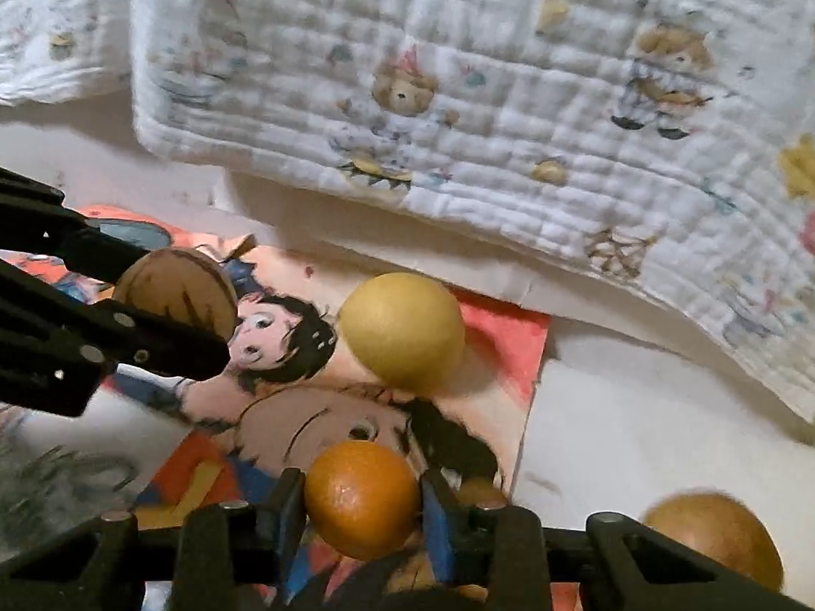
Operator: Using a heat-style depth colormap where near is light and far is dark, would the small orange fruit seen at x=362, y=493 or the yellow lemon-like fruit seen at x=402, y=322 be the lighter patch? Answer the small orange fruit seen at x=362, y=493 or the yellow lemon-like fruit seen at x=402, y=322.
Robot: the small orange fruit
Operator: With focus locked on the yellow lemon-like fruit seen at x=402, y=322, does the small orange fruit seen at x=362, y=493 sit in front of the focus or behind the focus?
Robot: in front of the focus
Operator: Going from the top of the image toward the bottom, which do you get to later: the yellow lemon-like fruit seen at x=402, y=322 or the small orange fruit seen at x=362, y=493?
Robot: the small orange fruit
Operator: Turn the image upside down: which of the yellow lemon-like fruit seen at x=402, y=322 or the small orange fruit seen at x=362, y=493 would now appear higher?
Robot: the small orange fruit
